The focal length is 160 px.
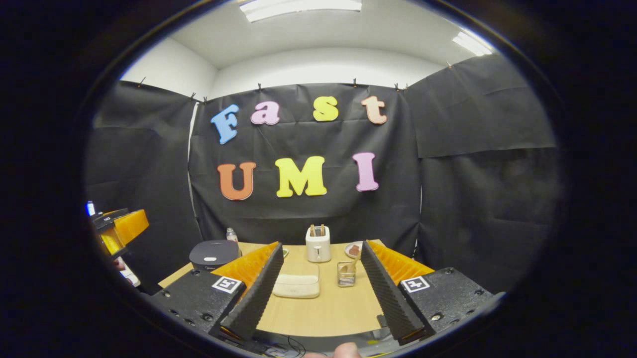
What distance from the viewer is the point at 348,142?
1.17m

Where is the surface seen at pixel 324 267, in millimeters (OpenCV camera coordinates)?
(22, 497, 714)

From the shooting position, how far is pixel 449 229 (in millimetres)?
808

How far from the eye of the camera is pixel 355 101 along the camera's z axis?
1197 mm

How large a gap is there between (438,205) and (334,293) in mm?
984

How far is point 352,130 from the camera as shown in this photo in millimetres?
1170

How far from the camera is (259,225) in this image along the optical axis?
1.09 m

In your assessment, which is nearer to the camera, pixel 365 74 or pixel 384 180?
pixel 384 180

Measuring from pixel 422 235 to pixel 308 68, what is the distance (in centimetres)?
228.5

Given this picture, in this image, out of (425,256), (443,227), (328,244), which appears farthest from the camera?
(425,256)

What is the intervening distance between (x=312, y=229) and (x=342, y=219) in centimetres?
34.4

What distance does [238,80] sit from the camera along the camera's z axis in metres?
1.46

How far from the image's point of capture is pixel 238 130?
1114mm

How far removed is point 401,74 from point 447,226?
1.99 metres

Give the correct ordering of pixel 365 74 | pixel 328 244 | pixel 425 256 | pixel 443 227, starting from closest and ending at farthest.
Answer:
1. pixel 328 244
2. pixel 443 227
3. pixel 425 256
4. pixel 365 74

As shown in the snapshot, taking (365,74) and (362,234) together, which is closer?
(362,234)

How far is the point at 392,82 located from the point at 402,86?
127mm

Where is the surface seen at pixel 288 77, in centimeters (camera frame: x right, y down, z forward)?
(-35.1, -134.0, 142.9)

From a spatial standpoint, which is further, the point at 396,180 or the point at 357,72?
the point at 357,72

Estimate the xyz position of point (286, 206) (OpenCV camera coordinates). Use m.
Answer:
(-0.236, 0.195, 1.121)

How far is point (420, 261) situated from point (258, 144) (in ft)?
5.71

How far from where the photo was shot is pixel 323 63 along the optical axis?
145.1 centimetres

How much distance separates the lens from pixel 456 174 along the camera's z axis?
2.578ft
